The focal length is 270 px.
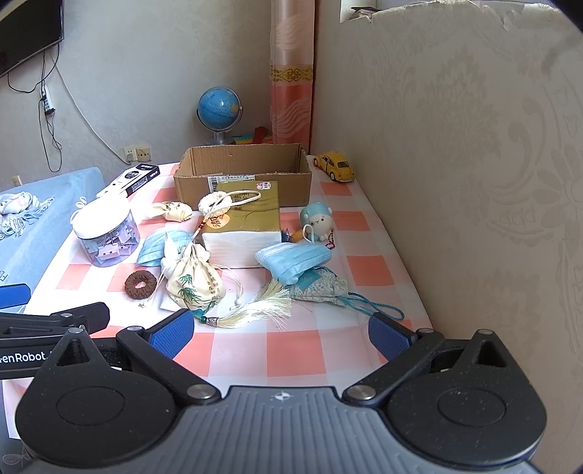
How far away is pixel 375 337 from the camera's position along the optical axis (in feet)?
0.399

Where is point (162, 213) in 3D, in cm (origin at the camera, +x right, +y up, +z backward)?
(-19.9, 6.0, -41.9)

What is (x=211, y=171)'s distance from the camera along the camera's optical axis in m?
0.536

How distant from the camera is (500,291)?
185 mm

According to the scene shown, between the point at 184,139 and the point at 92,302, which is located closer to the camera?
the point at 92,302

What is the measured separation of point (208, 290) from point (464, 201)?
0.290 metres

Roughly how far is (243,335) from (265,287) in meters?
0.072

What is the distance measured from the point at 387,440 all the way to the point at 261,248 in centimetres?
29.5

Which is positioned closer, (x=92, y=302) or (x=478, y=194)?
(x=478, y=194)

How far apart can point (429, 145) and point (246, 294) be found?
0.295 metres

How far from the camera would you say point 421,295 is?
0.318 m

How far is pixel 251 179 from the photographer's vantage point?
417 mm

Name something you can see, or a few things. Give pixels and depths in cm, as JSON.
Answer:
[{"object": "floral sachet", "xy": [321, 288], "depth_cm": 29.8}, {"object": "yellow toy car", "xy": [335, 166], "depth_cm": 53.0}, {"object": "pale tassel", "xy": [255, 310], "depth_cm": 29.7}, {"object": "small plush", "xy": [318, 220], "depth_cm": 37.4}, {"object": "padded wall", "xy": [474, 164], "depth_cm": 21.2}]

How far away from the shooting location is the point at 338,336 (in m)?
0.273

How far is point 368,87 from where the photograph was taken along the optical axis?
44.2 cm

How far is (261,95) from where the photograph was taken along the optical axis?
1220mm

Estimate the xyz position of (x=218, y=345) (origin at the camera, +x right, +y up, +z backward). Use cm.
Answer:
(-6.6, -9.9, -26.4)

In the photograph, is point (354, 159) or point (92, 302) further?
point (354, 159)
